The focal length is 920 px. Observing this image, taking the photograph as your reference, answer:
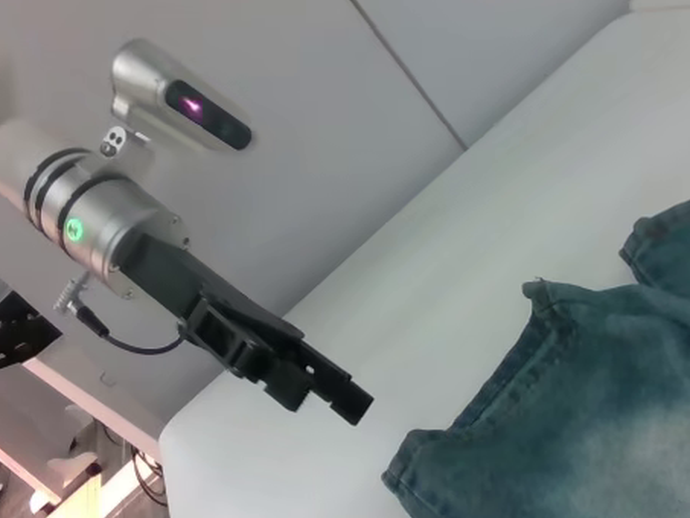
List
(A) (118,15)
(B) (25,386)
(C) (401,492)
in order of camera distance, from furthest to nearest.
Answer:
(B) (25,386) > (A) (118,15) > (C) (401,492)

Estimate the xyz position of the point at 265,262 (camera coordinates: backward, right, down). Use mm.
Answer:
(-898, -76, 4)

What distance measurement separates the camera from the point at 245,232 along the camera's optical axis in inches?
34.77

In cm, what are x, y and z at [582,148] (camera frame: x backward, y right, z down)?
(-71.6, 18.6, -8.7)

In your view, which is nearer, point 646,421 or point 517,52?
point 646,421

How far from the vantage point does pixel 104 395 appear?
174.1 centimetres

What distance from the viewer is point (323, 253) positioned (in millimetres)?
913

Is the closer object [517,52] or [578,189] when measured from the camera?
[578,189]

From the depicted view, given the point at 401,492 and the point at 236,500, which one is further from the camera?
the point at 236,500

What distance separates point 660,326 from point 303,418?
328mm

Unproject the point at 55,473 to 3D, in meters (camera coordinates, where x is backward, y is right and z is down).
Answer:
(-3.714, -1.135, 0.846)

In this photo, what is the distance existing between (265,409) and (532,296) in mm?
313

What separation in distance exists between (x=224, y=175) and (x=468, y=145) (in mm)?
245

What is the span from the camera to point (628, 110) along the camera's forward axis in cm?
71.3

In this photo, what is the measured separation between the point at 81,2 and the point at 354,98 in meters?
0.247

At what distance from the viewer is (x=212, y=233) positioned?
34.38 inches

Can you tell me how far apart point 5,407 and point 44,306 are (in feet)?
9.802

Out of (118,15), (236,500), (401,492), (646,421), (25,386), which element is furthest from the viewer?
(25,386)

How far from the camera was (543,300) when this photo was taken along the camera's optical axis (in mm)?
498

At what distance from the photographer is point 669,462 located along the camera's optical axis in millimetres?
396

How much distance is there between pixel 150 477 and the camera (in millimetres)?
3040

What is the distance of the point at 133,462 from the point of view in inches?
129.24

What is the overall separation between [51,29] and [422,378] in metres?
0.431
